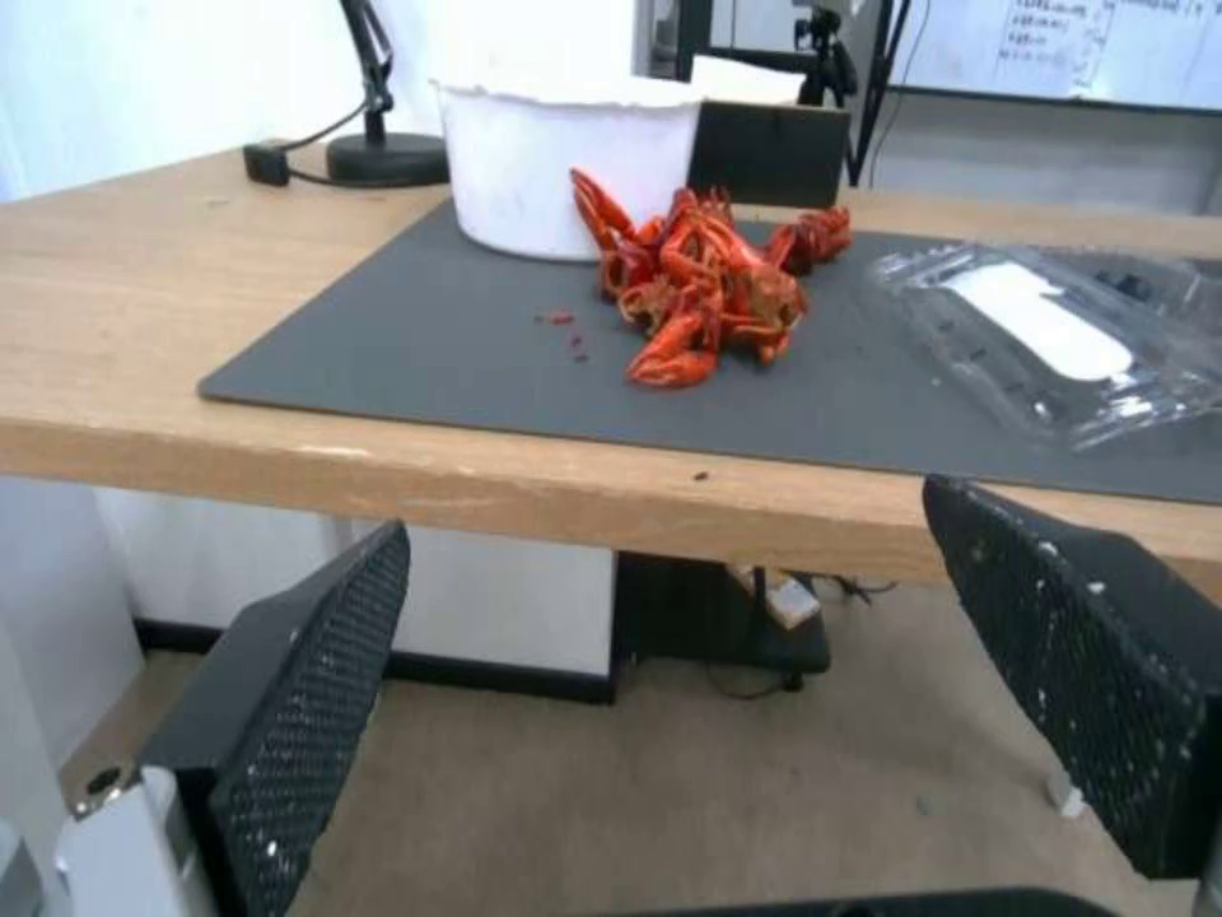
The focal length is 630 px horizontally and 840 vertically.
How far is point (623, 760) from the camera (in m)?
1.089
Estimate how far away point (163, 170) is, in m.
0.667
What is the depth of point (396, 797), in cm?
101.0
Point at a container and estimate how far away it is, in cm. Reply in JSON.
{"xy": [516, 131], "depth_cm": 42.4}
